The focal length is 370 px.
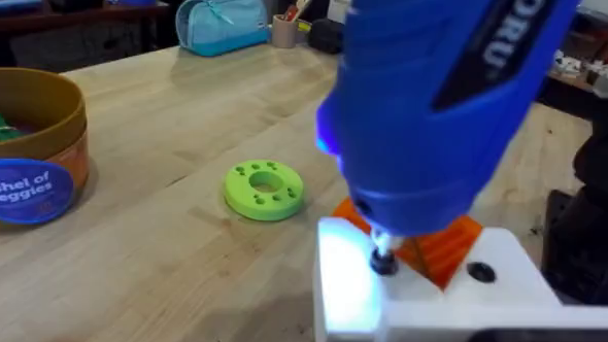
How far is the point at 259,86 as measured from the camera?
664 millimetres

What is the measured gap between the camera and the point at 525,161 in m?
0.60

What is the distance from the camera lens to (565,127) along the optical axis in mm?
748

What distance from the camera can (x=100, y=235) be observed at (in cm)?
34.4

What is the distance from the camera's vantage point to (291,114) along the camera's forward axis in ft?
1.97

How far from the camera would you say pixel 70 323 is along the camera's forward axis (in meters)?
0.28

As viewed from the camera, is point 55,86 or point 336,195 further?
point 336,195

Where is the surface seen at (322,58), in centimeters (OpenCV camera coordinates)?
(4.0, -25.2, 83.7)

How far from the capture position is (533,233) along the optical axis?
1.504 ft

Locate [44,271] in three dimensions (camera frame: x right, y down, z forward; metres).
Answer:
(-0.212, 0.082, 0.306)

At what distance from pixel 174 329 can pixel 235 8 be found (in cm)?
65.7

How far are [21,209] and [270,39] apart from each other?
0.67 m

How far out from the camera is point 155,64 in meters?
0.66

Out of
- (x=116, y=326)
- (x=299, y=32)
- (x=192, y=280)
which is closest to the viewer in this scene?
(x=116, y=326)

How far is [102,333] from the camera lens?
0.27m

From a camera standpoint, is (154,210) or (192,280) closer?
(192,280)

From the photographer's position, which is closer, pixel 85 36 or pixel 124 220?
pixel 124 220

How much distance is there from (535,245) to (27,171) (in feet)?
1.70

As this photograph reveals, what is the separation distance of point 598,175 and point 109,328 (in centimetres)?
45.2

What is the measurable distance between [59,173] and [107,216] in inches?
2.44

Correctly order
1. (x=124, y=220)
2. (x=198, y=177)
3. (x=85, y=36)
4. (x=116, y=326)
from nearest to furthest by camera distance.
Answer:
(x=116, y=326), (x=124, y=220), (x=198, y=177), (x=85, y=36)

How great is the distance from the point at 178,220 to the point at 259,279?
0.10 meters

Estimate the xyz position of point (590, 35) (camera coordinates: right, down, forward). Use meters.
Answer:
(1.120, -0.529, 1.472)
